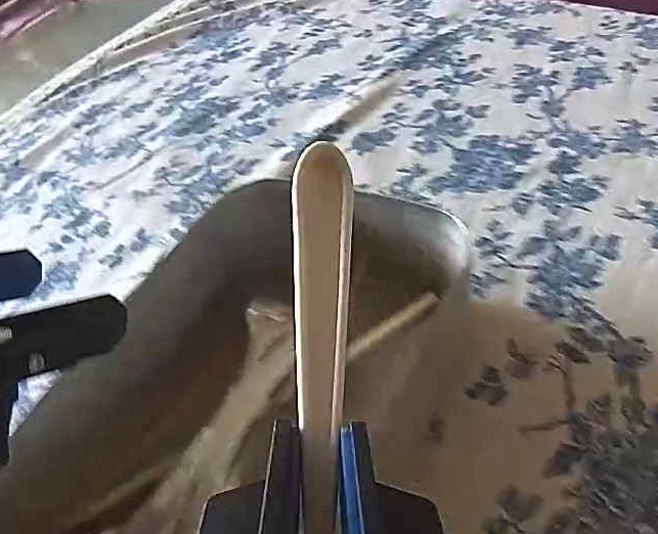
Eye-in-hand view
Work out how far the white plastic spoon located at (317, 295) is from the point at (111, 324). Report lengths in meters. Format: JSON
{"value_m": 0.074}

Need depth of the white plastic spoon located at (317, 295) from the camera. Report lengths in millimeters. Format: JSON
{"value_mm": 136}

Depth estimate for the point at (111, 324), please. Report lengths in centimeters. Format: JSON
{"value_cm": 17.7}

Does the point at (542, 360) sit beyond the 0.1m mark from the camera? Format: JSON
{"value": true}

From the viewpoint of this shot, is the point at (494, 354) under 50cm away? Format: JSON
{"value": true}

